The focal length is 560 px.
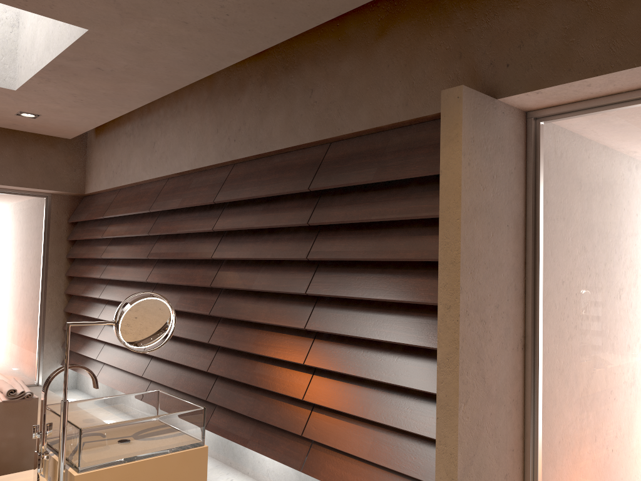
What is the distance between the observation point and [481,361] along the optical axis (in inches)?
85.8

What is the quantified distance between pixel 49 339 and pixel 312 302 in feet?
13.0

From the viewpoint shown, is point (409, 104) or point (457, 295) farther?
point (409, 104)

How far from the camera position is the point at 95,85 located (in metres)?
3.82

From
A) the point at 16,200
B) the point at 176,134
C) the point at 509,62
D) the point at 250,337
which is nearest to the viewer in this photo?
the point at 509,62

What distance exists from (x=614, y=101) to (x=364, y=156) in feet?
3.77

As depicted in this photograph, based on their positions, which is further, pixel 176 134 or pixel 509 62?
pixel 176 134

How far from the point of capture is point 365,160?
2.82 m

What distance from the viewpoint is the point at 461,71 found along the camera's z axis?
2.44m

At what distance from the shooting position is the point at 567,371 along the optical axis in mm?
2301

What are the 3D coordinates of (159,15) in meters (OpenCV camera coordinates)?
(-0.79, -1.10, 2.72)

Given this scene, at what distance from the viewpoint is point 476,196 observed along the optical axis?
2178 millimetres

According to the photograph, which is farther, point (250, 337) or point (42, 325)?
point (42, 325)

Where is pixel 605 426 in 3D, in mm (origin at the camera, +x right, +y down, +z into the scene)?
(1119, 730, 2183)

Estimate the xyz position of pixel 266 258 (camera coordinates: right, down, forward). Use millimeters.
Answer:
(-322, 110, 3299)

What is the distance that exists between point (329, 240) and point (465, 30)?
1.22 meters

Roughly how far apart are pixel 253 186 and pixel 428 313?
1503 mm

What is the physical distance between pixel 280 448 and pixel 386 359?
965mm

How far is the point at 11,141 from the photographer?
211 inches

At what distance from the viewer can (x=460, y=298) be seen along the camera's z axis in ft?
6.86

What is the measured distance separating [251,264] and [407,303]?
4.17 feet

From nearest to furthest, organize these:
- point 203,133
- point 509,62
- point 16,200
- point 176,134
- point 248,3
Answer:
point 509,62, point 248,3, point 203,133, point 176,134, point 16,200

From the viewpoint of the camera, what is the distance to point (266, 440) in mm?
3250
